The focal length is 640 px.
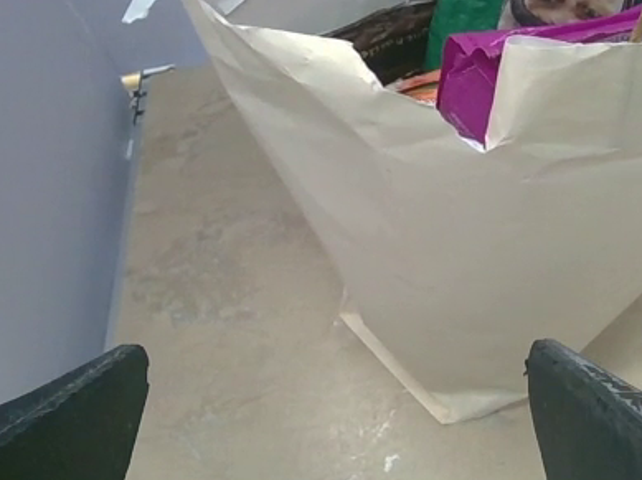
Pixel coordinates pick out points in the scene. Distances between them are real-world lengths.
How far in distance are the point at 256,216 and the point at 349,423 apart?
0.695 ft

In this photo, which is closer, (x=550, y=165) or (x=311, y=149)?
(x=550, y=165)

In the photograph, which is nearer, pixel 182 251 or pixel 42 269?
pixel 42 269

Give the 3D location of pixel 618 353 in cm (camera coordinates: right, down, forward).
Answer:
(20.7, 7.9, 43.0)

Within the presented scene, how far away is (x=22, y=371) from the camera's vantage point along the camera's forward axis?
483mm

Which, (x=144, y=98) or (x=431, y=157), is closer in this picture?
(x=431, y=157)

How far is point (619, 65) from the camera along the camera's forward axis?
0.202m

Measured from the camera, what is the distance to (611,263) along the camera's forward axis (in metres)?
0.321

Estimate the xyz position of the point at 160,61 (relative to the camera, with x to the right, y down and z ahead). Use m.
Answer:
(-0.181, -0.203, 0.749)

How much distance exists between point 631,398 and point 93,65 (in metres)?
0.699

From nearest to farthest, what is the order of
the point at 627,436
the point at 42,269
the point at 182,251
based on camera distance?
the point at 627,436 → the point at 42,269 → the point at 182,251

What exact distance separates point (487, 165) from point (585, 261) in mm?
102

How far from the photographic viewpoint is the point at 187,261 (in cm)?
57.3

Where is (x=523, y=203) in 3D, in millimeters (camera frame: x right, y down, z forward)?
(84, -15, 260)

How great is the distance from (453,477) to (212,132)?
40.9 centimetres

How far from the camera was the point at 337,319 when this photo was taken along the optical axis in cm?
50.2

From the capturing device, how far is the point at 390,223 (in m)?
0.299

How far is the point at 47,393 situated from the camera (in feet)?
0.363

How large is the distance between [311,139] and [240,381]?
0.837 feet

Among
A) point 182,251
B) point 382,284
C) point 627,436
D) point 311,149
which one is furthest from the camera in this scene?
point 182,251

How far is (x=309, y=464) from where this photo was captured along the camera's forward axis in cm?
44.5

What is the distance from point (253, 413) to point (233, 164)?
252 mm

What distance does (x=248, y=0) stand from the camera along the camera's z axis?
1.210ft
